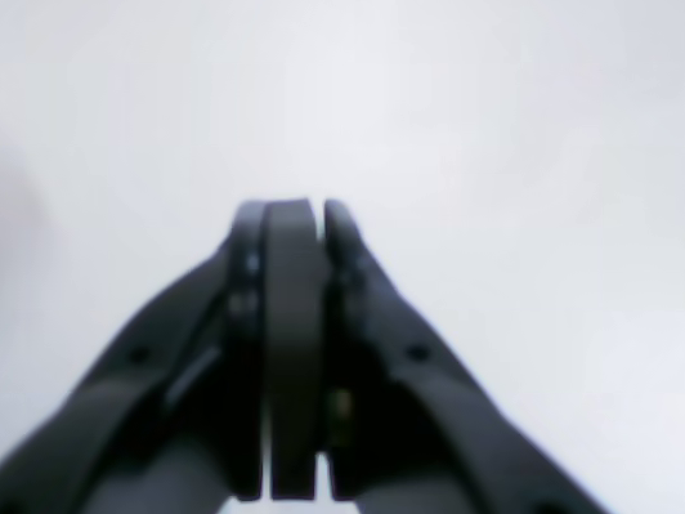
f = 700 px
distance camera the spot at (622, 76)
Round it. Maybe 0.17 m.
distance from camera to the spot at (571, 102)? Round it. The camera is 0.17 m from the spot at (571, 102).
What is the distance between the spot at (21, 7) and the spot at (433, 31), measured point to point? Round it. I get 0.09 m.
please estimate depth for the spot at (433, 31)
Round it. Looks like 0.16 m.
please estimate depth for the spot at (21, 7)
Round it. Looks like 0.15 m.
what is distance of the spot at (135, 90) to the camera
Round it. The spot at (135, 90) sits about 0.15 m away.
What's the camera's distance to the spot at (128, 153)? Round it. Roughly 0.15 m from the viewpoint.
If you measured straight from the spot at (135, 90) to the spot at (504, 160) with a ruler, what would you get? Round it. About 0.08 m, straight-line.
